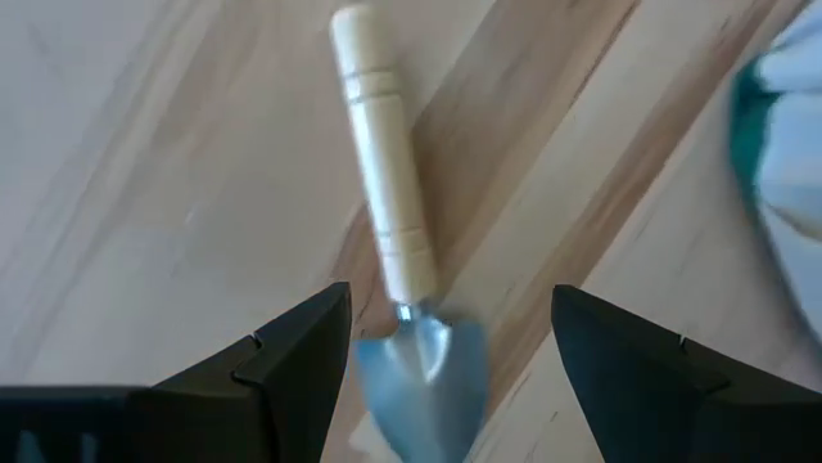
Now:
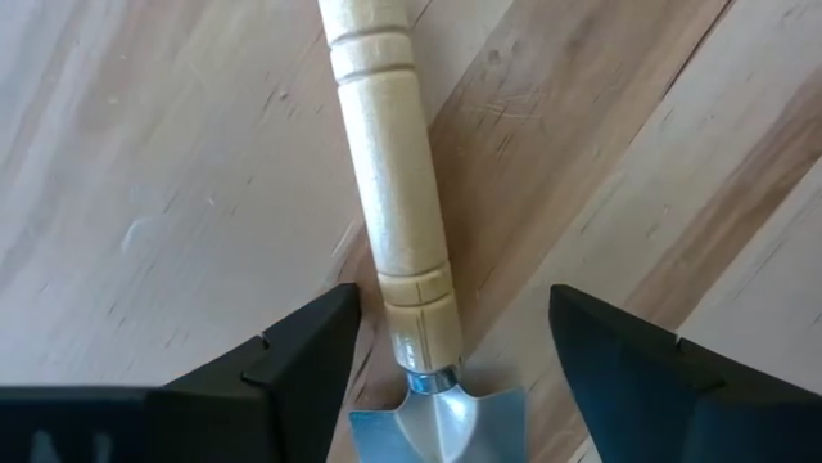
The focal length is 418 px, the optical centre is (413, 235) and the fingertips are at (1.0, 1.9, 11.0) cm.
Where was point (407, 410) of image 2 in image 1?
[397, 336]
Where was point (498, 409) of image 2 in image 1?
[465, 338]
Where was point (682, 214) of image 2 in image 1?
[587, 191]
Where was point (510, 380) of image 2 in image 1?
[472, 317]
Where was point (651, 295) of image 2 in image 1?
[568, 251]
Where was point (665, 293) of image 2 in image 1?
[578, 250]
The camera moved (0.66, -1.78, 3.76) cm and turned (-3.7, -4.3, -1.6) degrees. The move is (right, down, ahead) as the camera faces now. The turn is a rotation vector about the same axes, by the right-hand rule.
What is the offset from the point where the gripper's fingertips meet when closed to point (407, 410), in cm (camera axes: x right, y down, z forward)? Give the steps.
In image 1: (397, 336)
Lens distortion: small
With the camera's turn undone = (397, 336) rotated by (3.7, 4.3, 1.6) degrees = (426, 308)
Parallax in y = 308 - 410 = -102 px
Pixels from centre = 308 - 235 = 73 px
Depth = (focal length * move down - pixels from centre * move ahead) / parallax = (418 * (-1.78) - 73 * 3.76) / (-102) = (-744.04 - 274.48) / (-102) = -1018.52 / (-102) = 10.0 cm
Right of the camera = (x - centre x) * depth / focal length = (407 - 413) * 10.0 / 418 = -0.1 cm
Down from the camera = (y - centre y) * depth / focal length = (410 - 235) * 10.0 / 418 = 4.2 cm
Offset = (right, down, depth) - fingertips = (-0.1, 4.2, 10.0) - (1.0, 1.9, 11.0) = (-1.1, 2.3, -1.0) cm
Between the fingers? no
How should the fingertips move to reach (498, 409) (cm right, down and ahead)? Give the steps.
In image 1: (465, 338)
Lens distortion: small
With the camera's turn undone = (465, 338) rotated by (3.7, 4.3, 1.6) degrees = (494, 313)
Parallax in y = 313 - 409 = -96 px
Pixels from centre = 313 - 235 = 78 px
Depth = (focal length * move down - pixels from centre * move ahead) / parallax = (418 * (-1.78) - 78 * 3.76) / (-96) = (-744.04 - 293.28) / (-96) = -1037.32 / (-96) = 10.8 cm
Right of the camera = (x - centre x) * depth / focal length = (498 - 413) * 10.8 / 418 = 2.2 cm
Down from the camera = (y - centre y) * depth / focal length = (409 - 235) * 10.8 / 418 = 4.5 cm
Offset = (right, down, depth) - fingertips = (2.2, 4.5, 10.8) - (1.0, 1.9, 11.0) = (1.2, 2.6, -0.2) cm
Between the fingers? no
